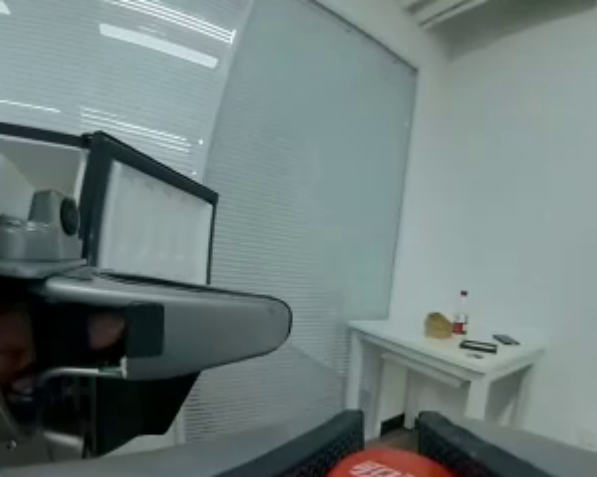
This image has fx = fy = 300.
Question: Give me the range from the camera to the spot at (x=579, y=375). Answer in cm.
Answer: 86.1 centimeters

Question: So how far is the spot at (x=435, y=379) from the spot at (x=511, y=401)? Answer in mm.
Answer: 516 millimeters

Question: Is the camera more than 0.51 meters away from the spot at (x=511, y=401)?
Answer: yes

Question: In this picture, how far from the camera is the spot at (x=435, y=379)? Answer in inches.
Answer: 62.4 inches

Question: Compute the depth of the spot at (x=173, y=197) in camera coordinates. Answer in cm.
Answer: 72.4 centimeters

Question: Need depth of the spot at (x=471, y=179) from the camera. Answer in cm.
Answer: 155.7 centimeters

